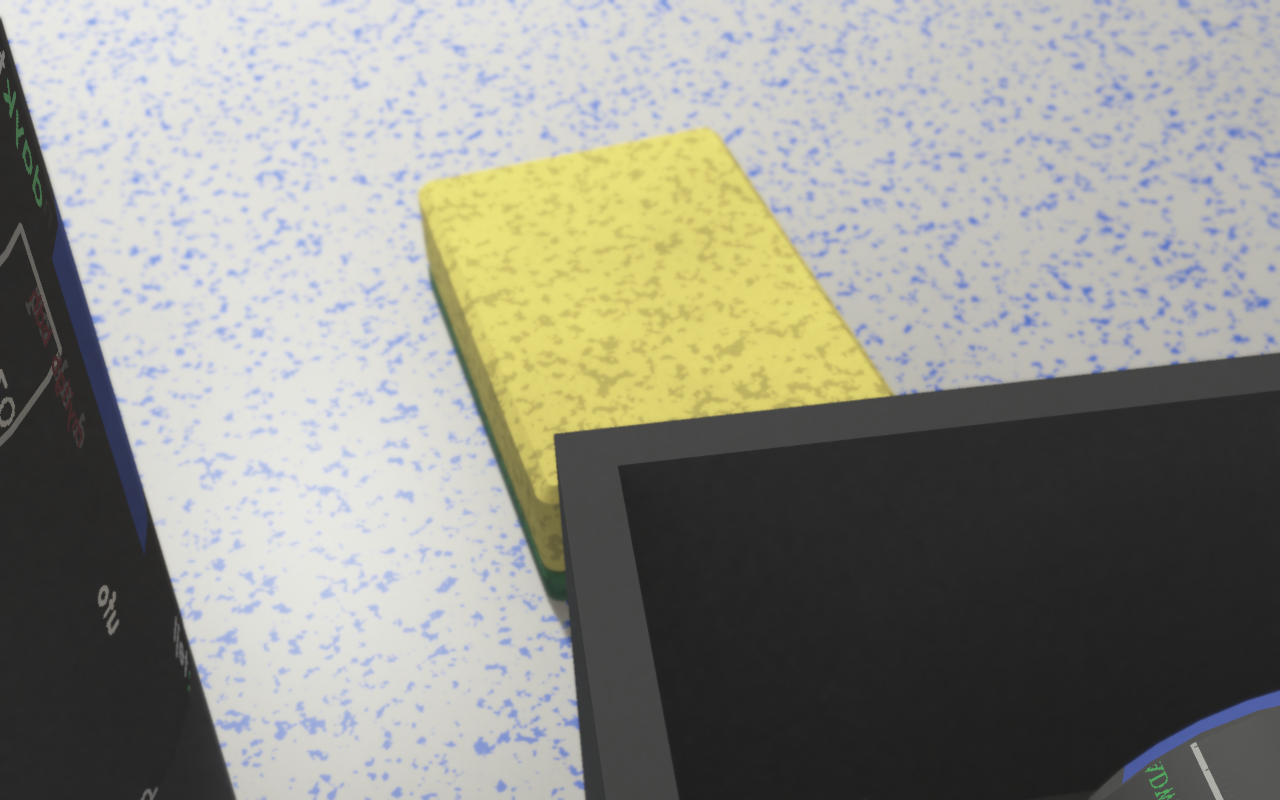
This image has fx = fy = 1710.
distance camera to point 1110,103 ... 38.8 centimeters
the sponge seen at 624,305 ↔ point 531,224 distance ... 3.1 centimeters
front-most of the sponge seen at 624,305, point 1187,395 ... point 1187,395
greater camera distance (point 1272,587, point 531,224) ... point 531,224
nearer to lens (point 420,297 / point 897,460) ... point 897,460
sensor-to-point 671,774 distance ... 15.7 centimeters
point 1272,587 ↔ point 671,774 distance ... 9.9 centimeters
